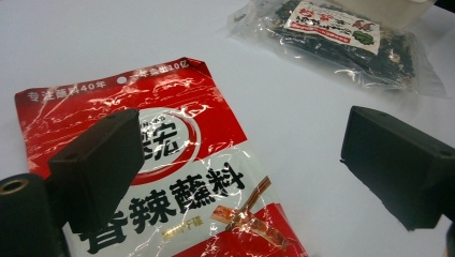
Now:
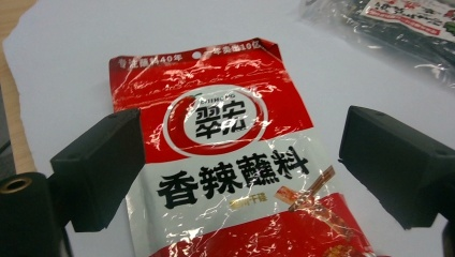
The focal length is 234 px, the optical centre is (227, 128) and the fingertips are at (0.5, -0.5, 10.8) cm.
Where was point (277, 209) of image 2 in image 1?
[213, 231]
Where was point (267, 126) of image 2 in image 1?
[201, 145]
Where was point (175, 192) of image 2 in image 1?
[101, 232]
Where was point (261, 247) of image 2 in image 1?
out of view
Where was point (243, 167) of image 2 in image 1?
[176, 192]
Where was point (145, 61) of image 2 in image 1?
[62, 92]
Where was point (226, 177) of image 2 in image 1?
[159, 205]
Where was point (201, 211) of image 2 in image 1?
[130, 249]
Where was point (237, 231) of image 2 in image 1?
out of view
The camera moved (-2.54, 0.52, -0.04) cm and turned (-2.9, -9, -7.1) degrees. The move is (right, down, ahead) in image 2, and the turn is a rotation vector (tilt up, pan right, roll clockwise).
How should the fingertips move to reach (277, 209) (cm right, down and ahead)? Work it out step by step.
In image 1: (213, 231)
Lens distortion: small
Corrected for the turn = (213, 231) rotated by (2.9, 9, 7.1) degrees = (238, 217)
Shift in x = 238 - 277 = -39 px
Pixels from centre = 238 - 227 = 11 px
Depth = (focal length * move right - pixels from centre * move ahead) / shift = (234 * (-2.54) - 11 * (-0.04)) / (-39) = (-594.36 - (-0.44)) / (-39) = -593.92 / (-39) = 15.2 cm
Right of the camera = (x - centre x) * depth / focal length = (277 - 227) * 15.2 / 234 = 3.2 cm
Down from the camera = (y - centre y) * depth / focal length = (209 - 128) * 15.2 / 234 = 5.3 cm
Offset = (right, down, depth) - fingertips = (3.2, 5.3, 15.2) - (0.5, -0.5, 10.8) = (2.7, 5.8, 4.4) cm
Would the fingertips close on that exact spot? no
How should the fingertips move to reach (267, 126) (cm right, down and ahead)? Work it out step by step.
In image 1: (201, 145)
Lens distortion: small
Corrected for the turn = (201, 145) rotated by (2.9, 9, 7.1) degrees = (237, 132)
Shift in x = 237 - 267 = -30 px
Pixels from centre = 237 - 227 = 10 px
Depth = (focal length * move right - pixels from centre * move ahead) / shift = (234 * (-2.54) - 10 * (-0.04)) / (-30) = (-594.36 - (-0.4)) / (-30) = -593.96 / (-30) = 19.8 cm
Right of the camera = (x - centre x) * depth / focal length = (267 - 227) * 19.8 / 234 = 3.4 cm
Down from the camera = (y - centre y) * depth / focal length = (126 - 128) * 19.8 / 234 = -0.2 cm
Offset = (right, down, depth) - fingertips = (3.4, -0.2, 19.8) - (0.5, -0.5, 10.8) = (2.9, 0.3, 9.0) cm
Would the fingertips close on that exact spot? no
